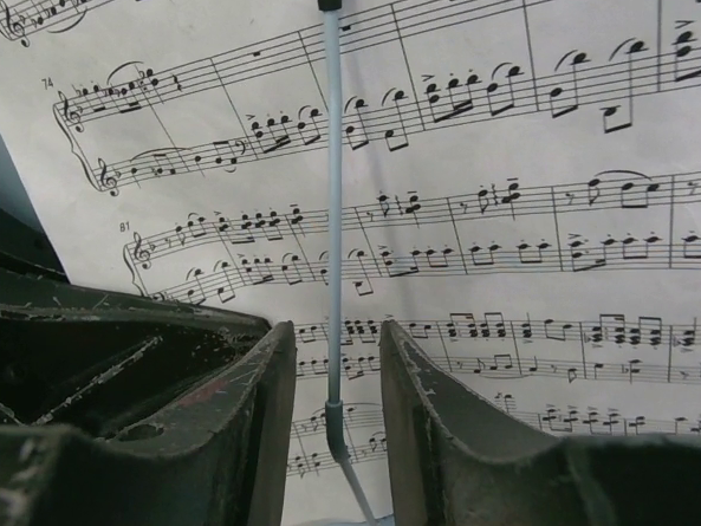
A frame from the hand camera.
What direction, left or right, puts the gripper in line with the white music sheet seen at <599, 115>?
Right
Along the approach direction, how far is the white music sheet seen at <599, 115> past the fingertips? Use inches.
Approx. 0.2 inches
